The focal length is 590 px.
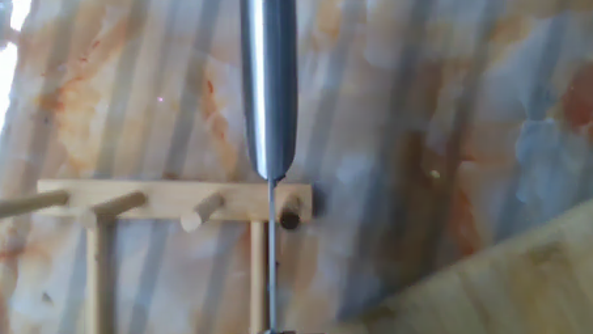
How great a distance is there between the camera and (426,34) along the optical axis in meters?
0.350

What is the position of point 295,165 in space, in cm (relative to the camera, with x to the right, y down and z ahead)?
(-0.1, -0.1, 35.0)

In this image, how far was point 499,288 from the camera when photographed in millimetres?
337

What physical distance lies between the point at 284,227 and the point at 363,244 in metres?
0.048

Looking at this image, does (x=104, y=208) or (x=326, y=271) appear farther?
(x=326, y=271)

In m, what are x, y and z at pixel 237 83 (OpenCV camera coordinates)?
(-0.035, -0.049, 0.348)

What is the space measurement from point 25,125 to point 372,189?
0.207m

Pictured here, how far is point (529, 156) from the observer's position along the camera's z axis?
13.90 inches

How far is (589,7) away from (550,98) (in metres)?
0.057

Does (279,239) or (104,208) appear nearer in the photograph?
(104,208)

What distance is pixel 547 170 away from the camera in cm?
35.3

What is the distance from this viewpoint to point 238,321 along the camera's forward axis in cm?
35.1

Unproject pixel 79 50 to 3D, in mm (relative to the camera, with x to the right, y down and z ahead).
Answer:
(-126, -68, 345)

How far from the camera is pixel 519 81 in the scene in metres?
0.352

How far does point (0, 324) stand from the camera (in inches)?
13.72

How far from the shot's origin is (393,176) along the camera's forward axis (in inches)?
13.85

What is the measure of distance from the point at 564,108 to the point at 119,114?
0.857 feet

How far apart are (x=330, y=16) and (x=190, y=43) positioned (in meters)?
0.083

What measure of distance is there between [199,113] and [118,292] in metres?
0.117

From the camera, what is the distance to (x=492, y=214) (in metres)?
0.353
